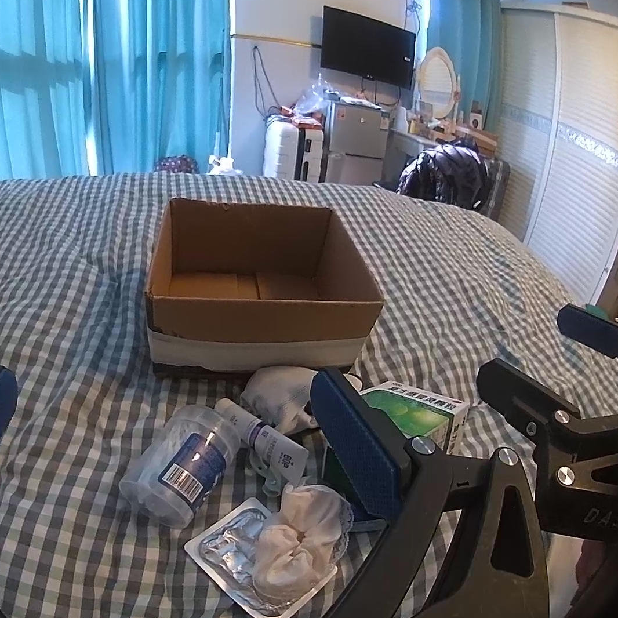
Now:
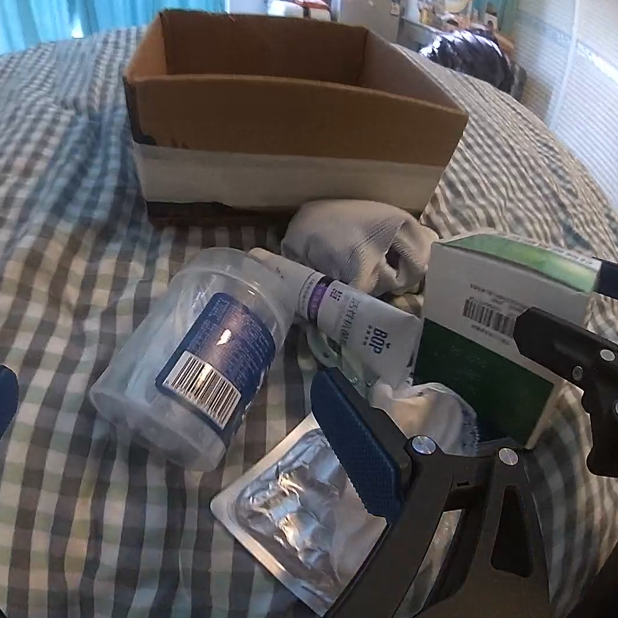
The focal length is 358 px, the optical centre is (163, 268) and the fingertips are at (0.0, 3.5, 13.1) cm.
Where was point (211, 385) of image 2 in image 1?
[186, 481]
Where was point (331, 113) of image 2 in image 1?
[277, 320]
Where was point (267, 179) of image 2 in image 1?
[235, 354]
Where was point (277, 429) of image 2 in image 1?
[226, 508]
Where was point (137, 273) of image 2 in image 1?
[145, 412]
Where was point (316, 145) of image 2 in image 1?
[267, 337]
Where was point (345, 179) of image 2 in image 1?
[289, 353]
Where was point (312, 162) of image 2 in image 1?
[266, 345]
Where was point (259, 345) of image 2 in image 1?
[215, 462]
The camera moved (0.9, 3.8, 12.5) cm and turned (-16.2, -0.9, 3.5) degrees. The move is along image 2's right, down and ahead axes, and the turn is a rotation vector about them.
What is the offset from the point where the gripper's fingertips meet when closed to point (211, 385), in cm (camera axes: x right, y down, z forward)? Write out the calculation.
In image 1: (186, 481)
Lens distortion: too large to triangulate
Depth ≈ 12.2 cm
Right of the camera ≈ 1.7 cm
Down from the camera ≈ 4.2 cm
Offset = (right, down, depth) − fingertips = (1.7, 4.2, 12.2) − (0.0, 3.5, 13.1) = (1.7, 0.7, -0.9) cm
If I closed now, would that point be between the fingertips? yes
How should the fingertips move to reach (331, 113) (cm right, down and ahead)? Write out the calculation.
In image 1: (277, 320)
Lens distortion: too large to triangulate
Depth ≈ 16.8 cm
Right of the camera ≈ 9.3 cm
Down from the camera ≈ -8.5 cm
Offset = (right, down, depth) − fingertips = (9.3, -8.5, 16.8) − (0.0, 3.5, 13.1) = (9.3, -12.0, 3.7) cm
If I closed now, would that point be between the fingertips? no
